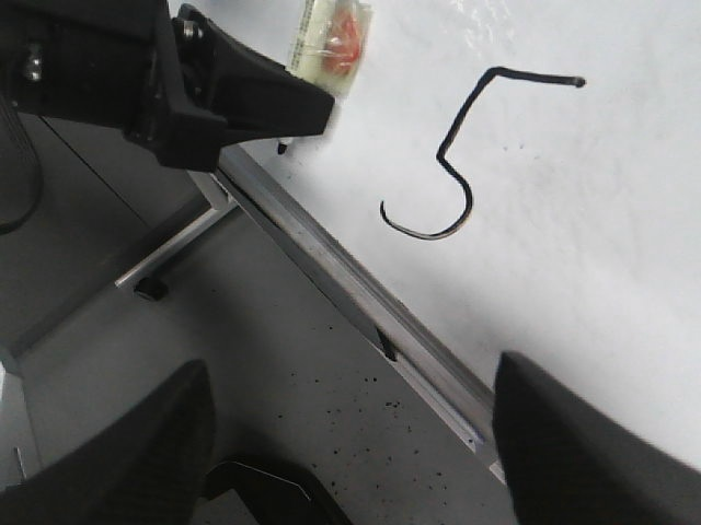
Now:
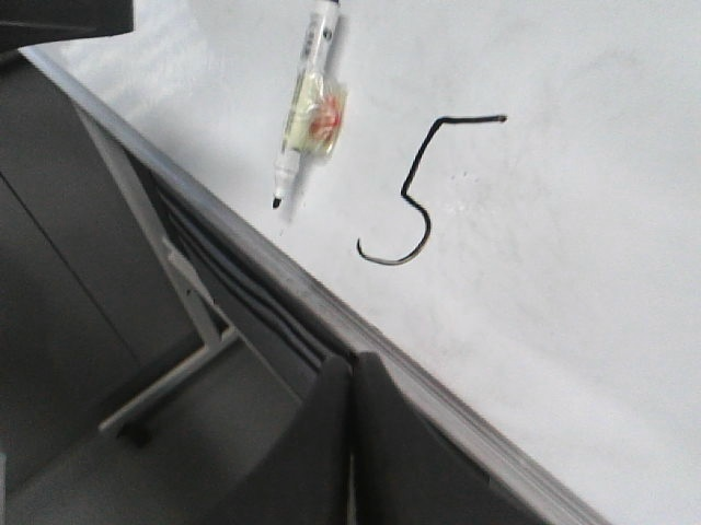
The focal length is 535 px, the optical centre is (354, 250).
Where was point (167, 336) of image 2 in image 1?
[171, 197]
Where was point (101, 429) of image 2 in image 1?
[118, 284]
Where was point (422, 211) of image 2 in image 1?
[462, 183]
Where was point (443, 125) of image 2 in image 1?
[496, 77]
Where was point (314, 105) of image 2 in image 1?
[329, 35]
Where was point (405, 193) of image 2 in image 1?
[442, 156]
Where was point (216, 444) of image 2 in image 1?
[231, 298]
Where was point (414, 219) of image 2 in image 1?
[452, 190]
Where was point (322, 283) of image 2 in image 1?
[340, 243]
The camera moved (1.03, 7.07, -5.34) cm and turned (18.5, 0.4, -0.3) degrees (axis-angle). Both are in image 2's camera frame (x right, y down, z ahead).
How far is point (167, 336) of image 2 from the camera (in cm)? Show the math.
Same point in image 1: (171, 197)
Lens distortion: small
Corrected for the turn = (171, 197) rotated by (-18.5, -0.4, 0.3) degrees = (163, 371)
Shift in y = 371 − 336 = 35 px
Pixels from centre = 371 − 250 = 121 px
Depth = (focal length × move down − pixels from centre × move ahead) ÷ shift = (535 × 7.07 − 121 × (-5.34)) ÷ 35 = (3782.45 − (-646.14)) ÷ 35 = 4428.59 ÷ 35 = 126.5 cm
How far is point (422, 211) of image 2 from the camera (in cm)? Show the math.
Same point in image 1: (462, 183)
Lens distortion: small
Corrected for the turn = (462, 183) rotated by (-18.5, -0.4, 0.3) degrees = (459, 358)
Shift in y = 358 − 211 = 147 px
Pixels from centre = 358 − 250 = 108 px
Depth = (focal length × move down − pixels from centre × move ahead) ÷ shift = (535 × 7.07 − 108 × (-5.34)) ÷ 147 = (3782.45 − (-576.72)) ÷ 147 = 4359.17 ÷ 147 = 29.7 cm
